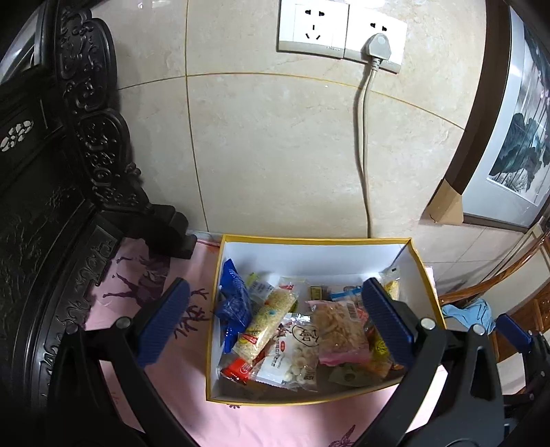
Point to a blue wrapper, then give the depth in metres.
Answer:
[233, 303], 0.230 metres

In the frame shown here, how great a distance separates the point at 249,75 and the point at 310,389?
1.330 ft

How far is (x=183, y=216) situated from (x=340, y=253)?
0.929 ft

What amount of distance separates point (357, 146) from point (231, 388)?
0.42 meters

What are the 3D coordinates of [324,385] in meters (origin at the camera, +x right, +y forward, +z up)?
(0.076, 0.239, -0.250)

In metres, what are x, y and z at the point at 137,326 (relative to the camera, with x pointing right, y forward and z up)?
(-0.056, 0.064, -0.043)

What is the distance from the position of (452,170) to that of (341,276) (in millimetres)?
308

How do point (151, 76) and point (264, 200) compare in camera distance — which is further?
point (264, 200)

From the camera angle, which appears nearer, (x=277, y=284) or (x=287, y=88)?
(x=287, y=88)

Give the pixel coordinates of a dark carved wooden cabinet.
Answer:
(79, 144)

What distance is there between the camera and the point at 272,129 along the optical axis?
0.29 metres

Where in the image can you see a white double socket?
(340,29)

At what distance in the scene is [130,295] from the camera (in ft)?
1.06

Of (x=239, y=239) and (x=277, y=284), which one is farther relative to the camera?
(x=277, y=284)

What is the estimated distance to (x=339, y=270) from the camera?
0.38m

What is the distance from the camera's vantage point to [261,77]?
9.43 inches

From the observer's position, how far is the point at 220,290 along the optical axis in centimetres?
25.7

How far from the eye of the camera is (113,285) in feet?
1.08

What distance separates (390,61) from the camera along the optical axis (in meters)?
0.19

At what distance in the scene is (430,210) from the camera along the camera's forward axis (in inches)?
14.02
